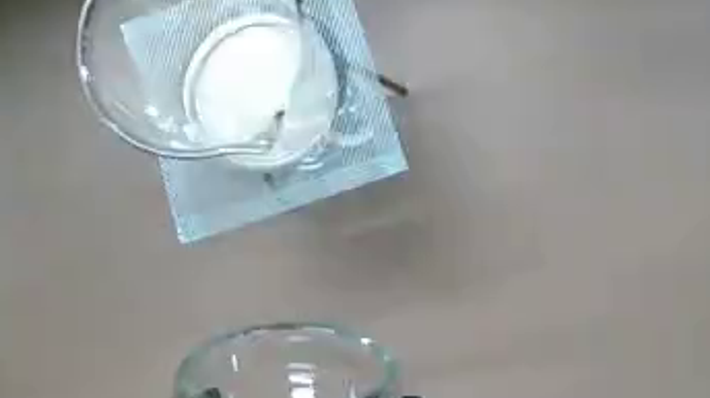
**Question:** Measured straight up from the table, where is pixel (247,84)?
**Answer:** about 14.5 cm

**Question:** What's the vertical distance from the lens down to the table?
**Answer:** about 53.9 cm

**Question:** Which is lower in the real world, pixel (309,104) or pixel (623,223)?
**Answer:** pixel (623,223)

